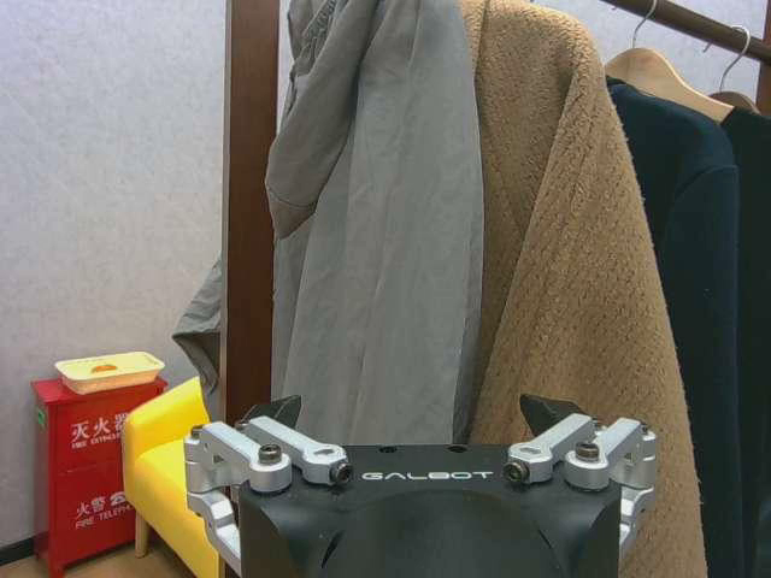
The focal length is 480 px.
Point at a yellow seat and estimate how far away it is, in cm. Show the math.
Position in the image: (168, 464)
Edge pixels: (161, 395), (176, 554)
Span in pixels = sqrt((176 - 161)^2 + (554 - 395)^2) = 160 px
Physical span: about 51.3 cm
Distance = focal length * physical span / span in pixels = 480 * 51.3 / 160 = 153.9 cm
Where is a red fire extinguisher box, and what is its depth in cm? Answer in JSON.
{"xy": [78, 481], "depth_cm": 150.4}
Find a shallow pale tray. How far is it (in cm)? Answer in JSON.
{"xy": [109, 371], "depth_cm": 157.2}
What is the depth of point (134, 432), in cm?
152.1
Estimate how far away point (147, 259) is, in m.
1.769
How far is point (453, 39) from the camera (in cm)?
20.9
